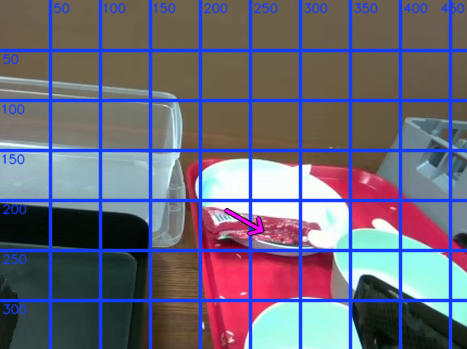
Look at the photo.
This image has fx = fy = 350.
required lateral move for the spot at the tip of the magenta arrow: right
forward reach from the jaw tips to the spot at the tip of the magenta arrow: 8.6 inches
